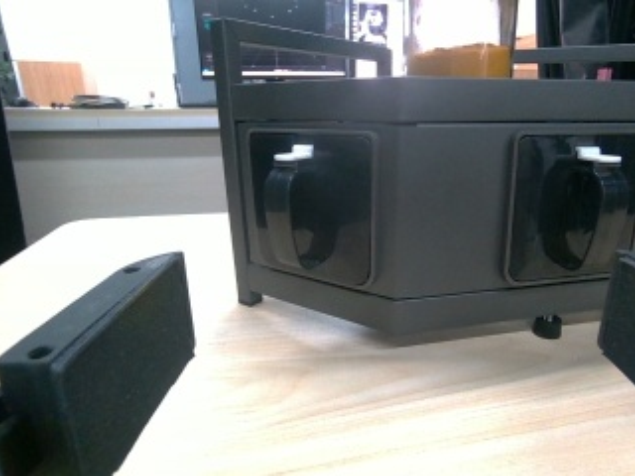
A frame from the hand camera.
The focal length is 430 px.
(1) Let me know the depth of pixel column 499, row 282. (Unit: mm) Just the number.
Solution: 204
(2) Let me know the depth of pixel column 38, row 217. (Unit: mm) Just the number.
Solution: 1530
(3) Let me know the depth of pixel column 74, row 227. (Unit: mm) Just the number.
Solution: 452
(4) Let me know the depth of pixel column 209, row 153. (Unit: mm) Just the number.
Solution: 1557
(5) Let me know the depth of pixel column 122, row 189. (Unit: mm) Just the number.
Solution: 1551
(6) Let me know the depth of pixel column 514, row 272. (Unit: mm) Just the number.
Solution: 202
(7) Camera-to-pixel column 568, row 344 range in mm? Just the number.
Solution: 208
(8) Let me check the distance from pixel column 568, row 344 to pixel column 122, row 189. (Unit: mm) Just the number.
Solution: 1581
